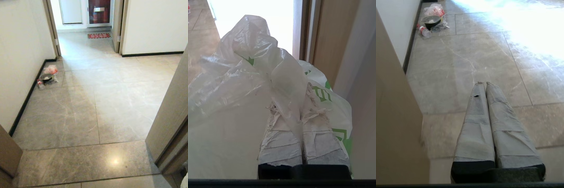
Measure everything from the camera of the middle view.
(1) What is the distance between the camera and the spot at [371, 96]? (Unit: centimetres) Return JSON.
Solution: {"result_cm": 42.9}
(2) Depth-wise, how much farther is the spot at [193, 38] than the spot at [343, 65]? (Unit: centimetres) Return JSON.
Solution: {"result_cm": 90.9}
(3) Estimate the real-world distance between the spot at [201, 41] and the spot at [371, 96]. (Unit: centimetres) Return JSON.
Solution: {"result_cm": 132.1}
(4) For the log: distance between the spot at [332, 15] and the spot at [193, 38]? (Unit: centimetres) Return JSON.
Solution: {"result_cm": 135.0}
